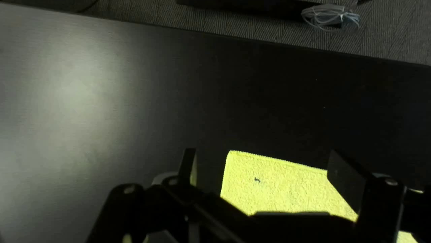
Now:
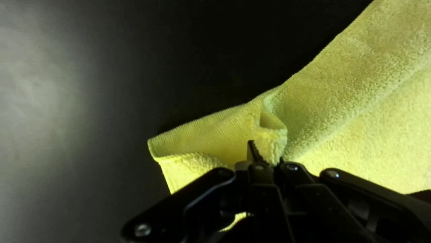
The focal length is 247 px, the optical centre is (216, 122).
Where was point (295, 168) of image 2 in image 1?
on the gripper
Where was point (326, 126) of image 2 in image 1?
out of view
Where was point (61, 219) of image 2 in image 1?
out of view
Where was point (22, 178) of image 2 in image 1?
out of view
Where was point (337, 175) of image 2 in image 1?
on the gripper
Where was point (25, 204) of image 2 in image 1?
out of view
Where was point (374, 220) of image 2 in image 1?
on the gripper
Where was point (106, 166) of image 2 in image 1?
out of view
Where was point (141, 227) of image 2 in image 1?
on the gripper
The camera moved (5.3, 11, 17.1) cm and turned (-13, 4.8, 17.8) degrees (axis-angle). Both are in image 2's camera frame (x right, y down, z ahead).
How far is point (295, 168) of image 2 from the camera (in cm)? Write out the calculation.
Same point in image 1: it moves with the camera, so can't triangulate
Estimated depth ≈ 12.7 cm
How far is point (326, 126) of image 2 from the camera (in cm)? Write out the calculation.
Same point in image 1: out of view, so can't triangulate
Estimated depth ≈ 18.8 cm
